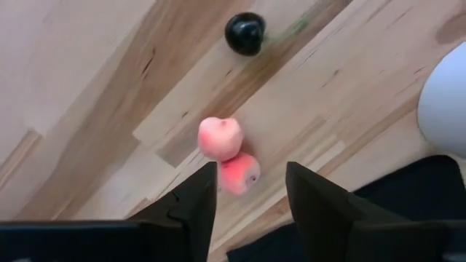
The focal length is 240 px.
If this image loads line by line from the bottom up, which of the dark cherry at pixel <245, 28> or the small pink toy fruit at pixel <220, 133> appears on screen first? the small pink toy fruit
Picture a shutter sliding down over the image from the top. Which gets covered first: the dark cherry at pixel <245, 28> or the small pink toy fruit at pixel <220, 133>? the dark cherry
